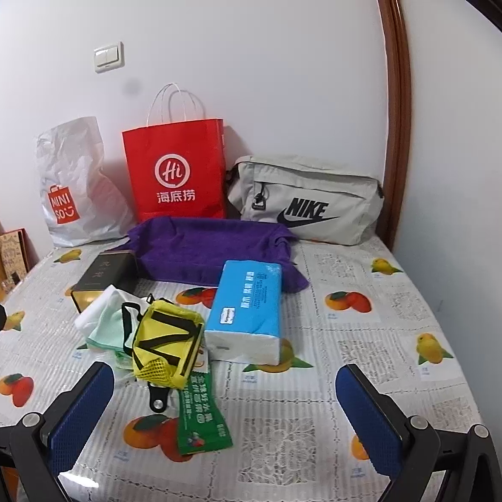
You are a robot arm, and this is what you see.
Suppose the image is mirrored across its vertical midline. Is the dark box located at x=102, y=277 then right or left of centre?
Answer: right
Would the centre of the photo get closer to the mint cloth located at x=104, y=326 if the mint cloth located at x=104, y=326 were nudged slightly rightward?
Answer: yes
